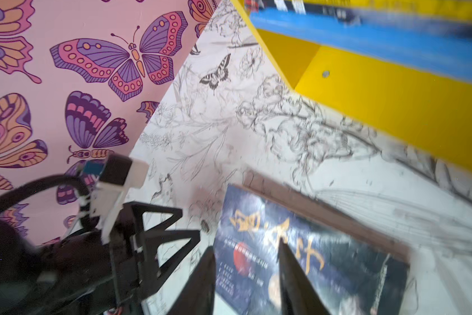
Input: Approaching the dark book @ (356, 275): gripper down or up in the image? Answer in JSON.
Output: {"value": "down"}
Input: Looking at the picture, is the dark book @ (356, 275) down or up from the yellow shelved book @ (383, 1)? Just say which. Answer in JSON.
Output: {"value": "down"}
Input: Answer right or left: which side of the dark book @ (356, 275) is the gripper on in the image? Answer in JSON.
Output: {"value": "left"}
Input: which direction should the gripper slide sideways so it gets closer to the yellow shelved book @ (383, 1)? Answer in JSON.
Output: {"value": "right"}
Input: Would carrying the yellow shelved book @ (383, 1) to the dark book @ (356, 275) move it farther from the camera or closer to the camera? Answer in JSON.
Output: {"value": "farther"}
